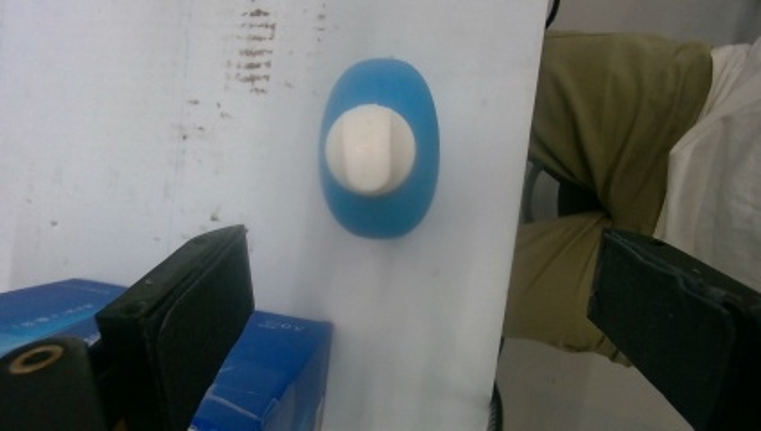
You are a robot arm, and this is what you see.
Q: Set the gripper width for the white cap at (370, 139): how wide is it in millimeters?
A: Somewhere near 31 millimetres.
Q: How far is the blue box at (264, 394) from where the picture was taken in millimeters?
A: That's 211 millimetres.
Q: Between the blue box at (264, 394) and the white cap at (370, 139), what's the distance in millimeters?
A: I'd say 158 millimetres.
